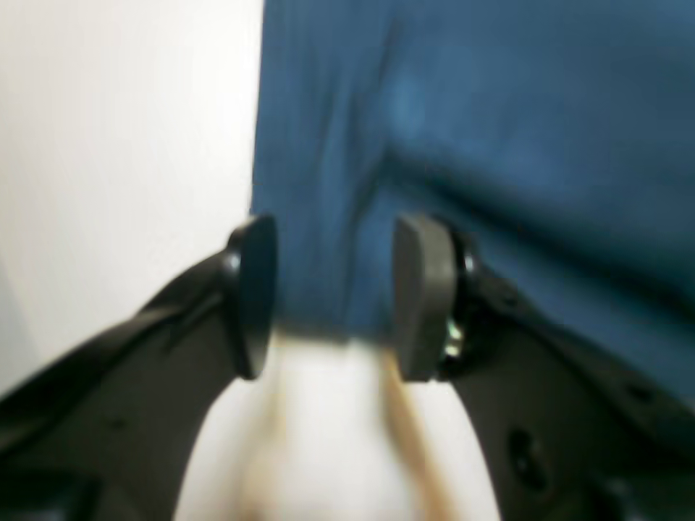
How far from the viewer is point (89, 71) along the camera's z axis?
21.0 centimetres

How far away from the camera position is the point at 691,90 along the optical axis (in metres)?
0.172

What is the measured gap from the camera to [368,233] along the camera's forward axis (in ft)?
0.610

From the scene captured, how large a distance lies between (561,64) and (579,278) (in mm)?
99

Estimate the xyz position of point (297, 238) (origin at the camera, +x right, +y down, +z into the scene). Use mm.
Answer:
(-24, -11, 190)

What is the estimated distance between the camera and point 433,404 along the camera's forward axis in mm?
178

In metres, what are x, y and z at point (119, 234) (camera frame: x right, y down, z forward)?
(-0.117, -0.014, 0.200)

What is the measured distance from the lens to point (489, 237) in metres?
0.180

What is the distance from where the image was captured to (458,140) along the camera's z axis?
18.3 cm

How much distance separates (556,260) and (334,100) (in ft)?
0.419

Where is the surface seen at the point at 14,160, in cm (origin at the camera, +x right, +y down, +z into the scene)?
(-18.2, -5.5, 21.0)

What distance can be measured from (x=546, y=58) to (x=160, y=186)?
0.196 metres

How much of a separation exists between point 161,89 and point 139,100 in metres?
0.013

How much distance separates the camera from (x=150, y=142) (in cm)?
20.2

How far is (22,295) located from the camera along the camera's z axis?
0.667ft

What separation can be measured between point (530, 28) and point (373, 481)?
0.728 ft

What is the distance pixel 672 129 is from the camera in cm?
17.2

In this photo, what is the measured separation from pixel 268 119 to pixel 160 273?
0.094 meters
